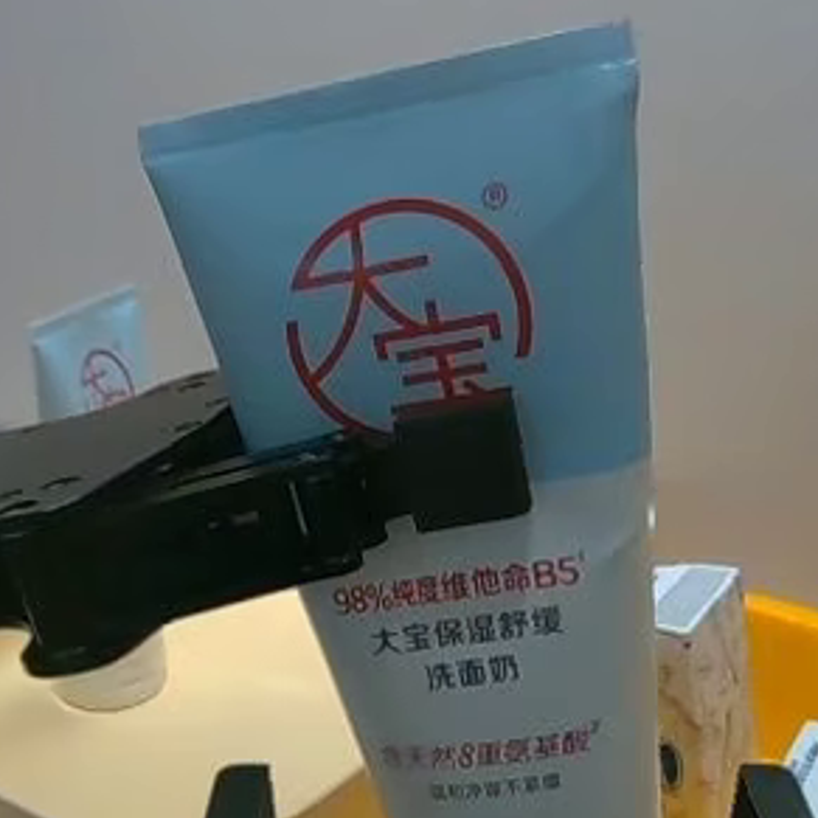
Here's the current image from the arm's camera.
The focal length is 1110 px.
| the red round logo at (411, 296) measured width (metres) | 0.036 |
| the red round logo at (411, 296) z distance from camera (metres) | 0.158 |
